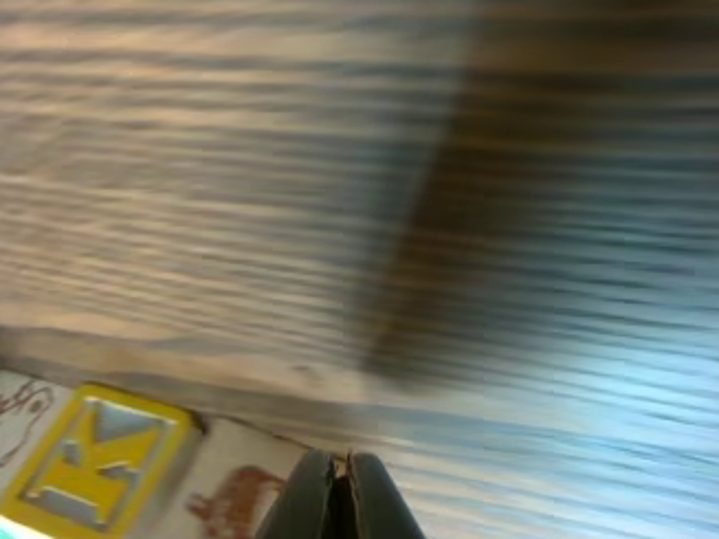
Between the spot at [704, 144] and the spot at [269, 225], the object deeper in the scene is the spot at [269, 225].
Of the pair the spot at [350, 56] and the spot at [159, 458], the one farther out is the spot at [159, 458].
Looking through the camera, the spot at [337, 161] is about 7.1 centimeters away.
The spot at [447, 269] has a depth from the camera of 7.7 centimeters.
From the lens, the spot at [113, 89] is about 7.5 centimeters away.
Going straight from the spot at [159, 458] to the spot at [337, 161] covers 8.4 centimeters.
